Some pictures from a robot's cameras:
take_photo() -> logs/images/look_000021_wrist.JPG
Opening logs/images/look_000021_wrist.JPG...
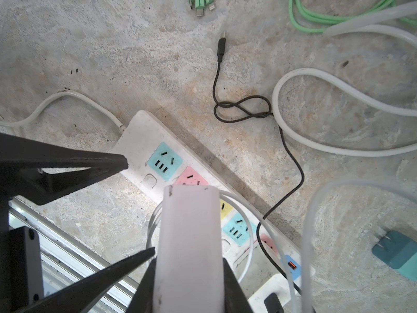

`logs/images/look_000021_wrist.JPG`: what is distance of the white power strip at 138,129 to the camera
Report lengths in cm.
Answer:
around 21 centimeters
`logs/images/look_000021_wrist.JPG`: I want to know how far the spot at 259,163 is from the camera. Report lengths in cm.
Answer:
around 25 centimeters
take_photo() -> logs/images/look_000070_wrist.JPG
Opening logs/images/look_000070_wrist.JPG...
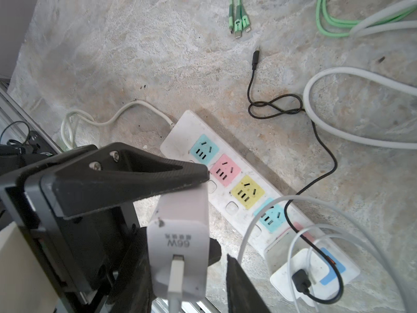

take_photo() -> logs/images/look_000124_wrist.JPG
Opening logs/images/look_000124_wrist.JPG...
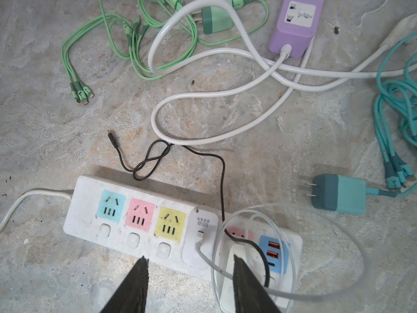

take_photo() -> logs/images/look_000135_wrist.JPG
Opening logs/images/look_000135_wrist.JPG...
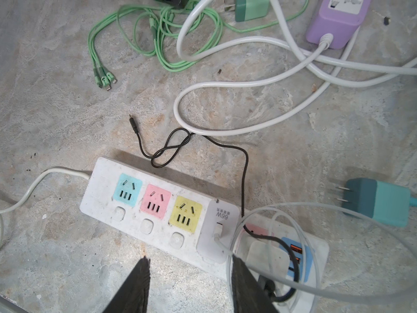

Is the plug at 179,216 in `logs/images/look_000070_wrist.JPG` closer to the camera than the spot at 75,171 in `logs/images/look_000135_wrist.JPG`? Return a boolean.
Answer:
true
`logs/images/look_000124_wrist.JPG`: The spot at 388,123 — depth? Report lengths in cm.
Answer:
around 27 centimeters
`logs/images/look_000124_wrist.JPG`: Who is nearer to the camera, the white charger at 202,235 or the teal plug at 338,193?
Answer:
the white charger
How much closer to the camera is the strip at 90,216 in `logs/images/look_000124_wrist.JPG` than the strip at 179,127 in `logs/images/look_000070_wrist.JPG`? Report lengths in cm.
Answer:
6 centimeters
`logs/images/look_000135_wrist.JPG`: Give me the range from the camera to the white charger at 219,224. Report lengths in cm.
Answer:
around 15 centimeters
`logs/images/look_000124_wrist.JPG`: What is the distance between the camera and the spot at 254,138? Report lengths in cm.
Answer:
around 27 centimeters
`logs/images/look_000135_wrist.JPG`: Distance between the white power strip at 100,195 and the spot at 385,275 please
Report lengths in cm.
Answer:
around 35 centimeters
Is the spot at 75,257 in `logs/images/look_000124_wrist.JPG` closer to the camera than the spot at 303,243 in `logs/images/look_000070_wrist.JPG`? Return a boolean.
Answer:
false
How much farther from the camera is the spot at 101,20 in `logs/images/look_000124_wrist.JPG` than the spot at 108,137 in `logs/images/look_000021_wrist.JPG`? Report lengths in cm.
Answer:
7 centimeters
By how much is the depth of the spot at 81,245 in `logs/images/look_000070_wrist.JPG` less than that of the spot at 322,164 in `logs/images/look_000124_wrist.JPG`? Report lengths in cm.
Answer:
17 centimeters
